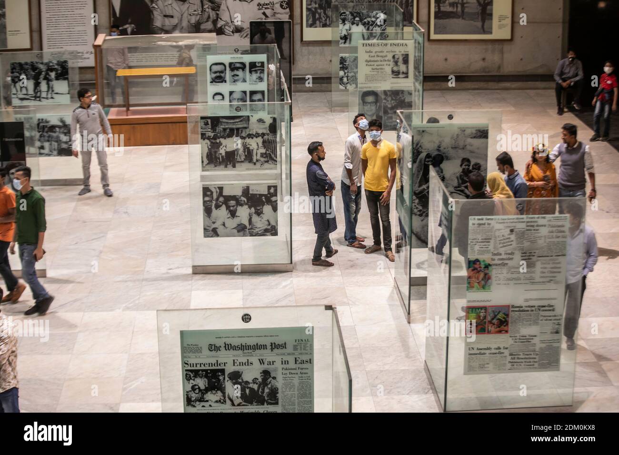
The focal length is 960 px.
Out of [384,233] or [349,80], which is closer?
[384,233]

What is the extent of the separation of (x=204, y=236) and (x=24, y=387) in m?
3.62

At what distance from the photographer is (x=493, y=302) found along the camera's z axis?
8984mm

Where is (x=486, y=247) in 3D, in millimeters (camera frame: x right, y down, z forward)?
(1619, 185, 8797)

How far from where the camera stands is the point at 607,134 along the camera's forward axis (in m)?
18.6

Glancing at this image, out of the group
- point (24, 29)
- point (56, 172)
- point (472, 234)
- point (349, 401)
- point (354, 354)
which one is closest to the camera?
point (349, 401)

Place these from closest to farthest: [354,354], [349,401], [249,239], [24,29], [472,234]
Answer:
[349,401], [472,234], [354,354], [249,239], [24,29]

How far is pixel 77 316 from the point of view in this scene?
1162 centimetres

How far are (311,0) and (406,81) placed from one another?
5.93 meters

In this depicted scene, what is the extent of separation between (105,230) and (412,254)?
4952 mm

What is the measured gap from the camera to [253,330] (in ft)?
23.0

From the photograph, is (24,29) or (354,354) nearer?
(354,354)

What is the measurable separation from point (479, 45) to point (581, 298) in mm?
14136

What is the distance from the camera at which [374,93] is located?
691 inches

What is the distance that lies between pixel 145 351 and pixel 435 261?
135 inches

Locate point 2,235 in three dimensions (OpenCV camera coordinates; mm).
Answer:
(-3713, 101, 11641)

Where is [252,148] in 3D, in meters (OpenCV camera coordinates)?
(-0.74, -1.02, 12.48)

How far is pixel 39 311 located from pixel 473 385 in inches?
213

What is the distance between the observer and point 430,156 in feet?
37.7

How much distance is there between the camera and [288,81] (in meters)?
20.1

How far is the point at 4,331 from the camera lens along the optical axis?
8.12 metres

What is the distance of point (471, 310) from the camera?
8.98 m
